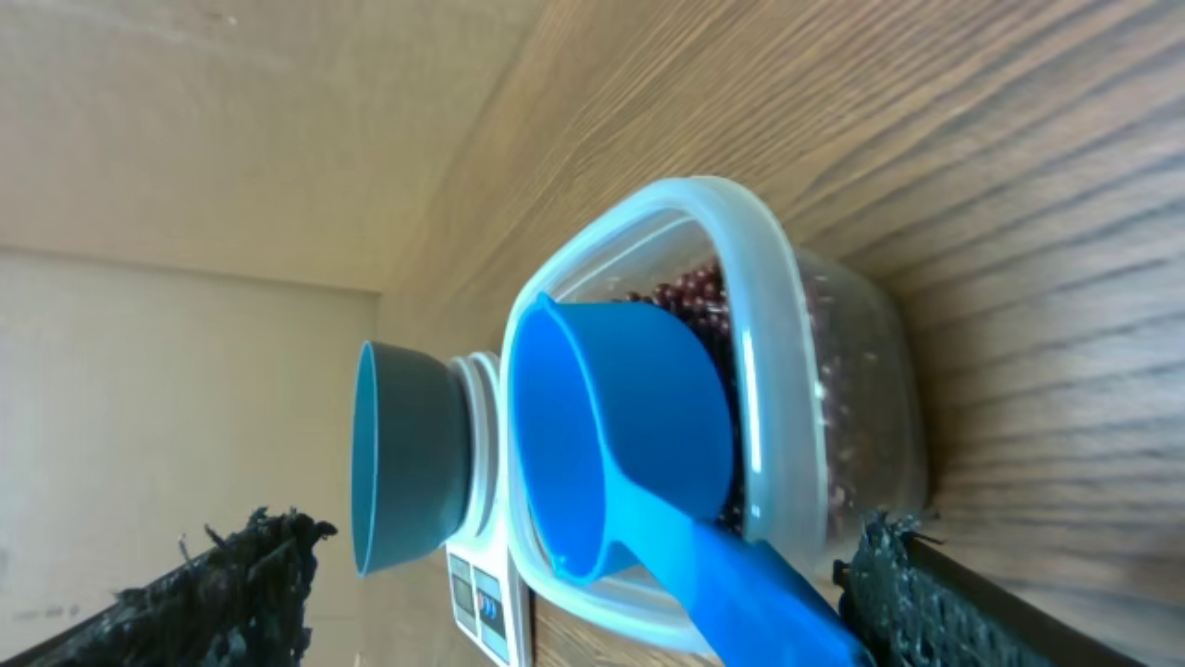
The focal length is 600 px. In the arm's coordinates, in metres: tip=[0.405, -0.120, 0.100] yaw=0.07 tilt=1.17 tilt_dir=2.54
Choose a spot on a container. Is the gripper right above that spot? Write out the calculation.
Container: pixel (676, 212)
Going straight down, the gripper lands at: (762, 535)
Error right in the image ~ -0.028 m
Error up in the image ~ 0.074 m
Image right, in the arm's axes = (cos(yaw), sin(yaw)) = (cos(0.07), sin(0.07)) = (0.998, 0.070)
Image up, in the arm's axes = (-sin(yaw), cos(yaw)) = (-0.070, 0.998)
Move = error right * image right + error up * image up = -0.028 * (0.998, 0.070) + 0.074 * (-0.070, 0.998) = (-0.033, 0.072) m
Target = tip + move = (0.405, -0.120) + (-0.033, 0.072) = (0.372, -0.048) m
Length of the move = sqrt((-0.033)**2 + 0.072**2) = 0.079 m
Lined up (within 0.02 m)? 0.079 >= 0.02, so no
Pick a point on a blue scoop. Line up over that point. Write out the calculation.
Blue scoop: pixel (619, 408)
Going straight down, the gripper lands at: (762, 535)
Error right in the image ~ -0.045 m
Error up in the image ~ 0.025 m
Image right, in the arm's axes = (cos(yaw), sin(yaw)) = (cos(0.07), sin(0.07)) = (0.998, 0.070)
Image up, in the arm's axes = (-sin(yaw), cos(yaw)) = (-0.070, 0.998)
Move = error right * image right + error up * image up = -0.045 * (0.998, 0.070) + 0.025 * (-0.070, 0.998) = (-0.047, 0.022) m
Target = tip + move = (0.405, -0.120) + (-0.047, 0.022) = (0.358, -0.098) m
Length of the move = sqrt((-0.047)**2 + 0.022**2) = 0.052 m
Lined up before the move (within 0.02 m)? 0.052 >= 0.02, so no
